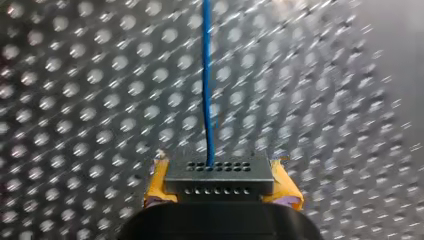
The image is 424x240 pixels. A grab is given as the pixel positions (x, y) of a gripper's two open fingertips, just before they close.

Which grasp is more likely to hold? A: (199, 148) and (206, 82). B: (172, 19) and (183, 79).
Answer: A

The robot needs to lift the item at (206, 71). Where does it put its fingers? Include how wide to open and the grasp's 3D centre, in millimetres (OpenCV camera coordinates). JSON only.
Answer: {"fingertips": [[180, 99], [234, 103]], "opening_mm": 36, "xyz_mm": [-4, -18, 201]}

